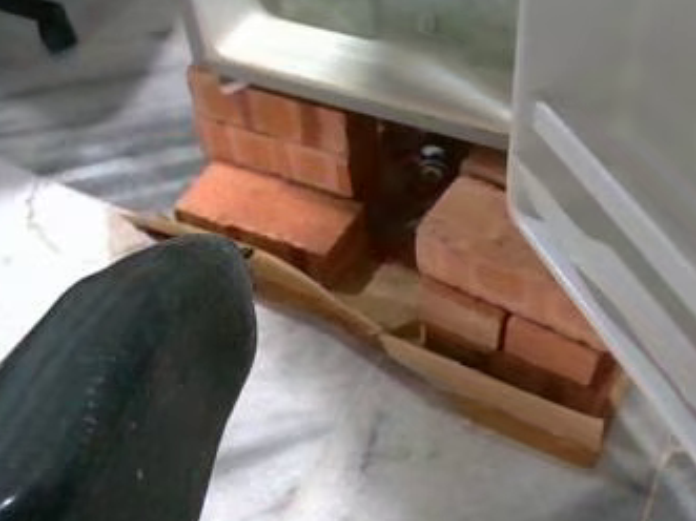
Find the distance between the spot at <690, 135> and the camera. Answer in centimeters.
Its depth is about 54.2 cm.
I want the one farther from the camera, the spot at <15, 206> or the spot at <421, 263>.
The spot at <15, 206> sits farther back.
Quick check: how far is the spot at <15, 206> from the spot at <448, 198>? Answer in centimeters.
About 60.1 cm, straight-line.
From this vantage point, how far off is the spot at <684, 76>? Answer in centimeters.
52.7 cm or so.
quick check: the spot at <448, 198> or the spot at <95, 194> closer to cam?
It's the spot at <448, 198>.
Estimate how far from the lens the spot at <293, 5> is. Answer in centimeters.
Approximately 93.0 cm.
